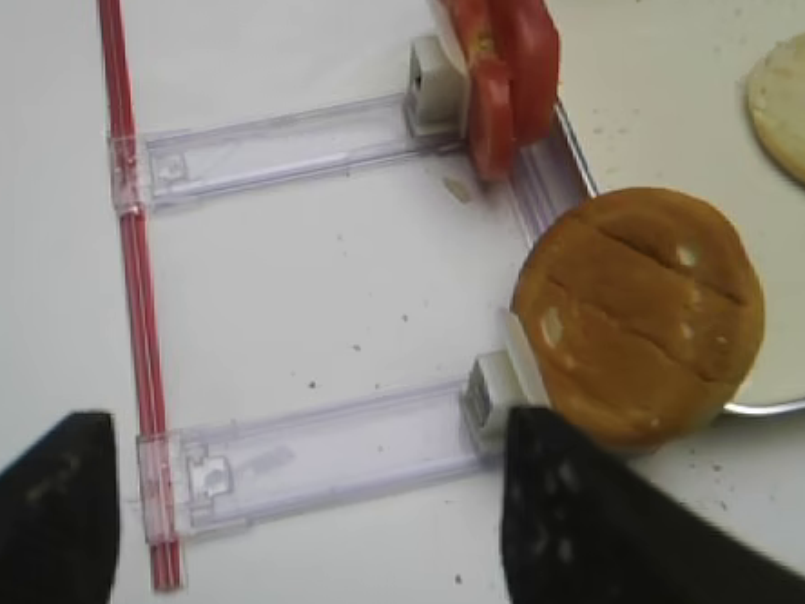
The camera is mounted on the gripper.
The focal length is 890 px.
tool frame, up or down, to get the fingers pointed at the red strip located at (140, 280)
down

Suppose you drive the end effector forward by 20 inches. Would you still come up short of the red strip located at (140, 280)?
nope

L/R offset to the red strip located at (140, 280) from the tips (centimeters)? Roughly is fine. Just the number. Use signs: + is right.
-7

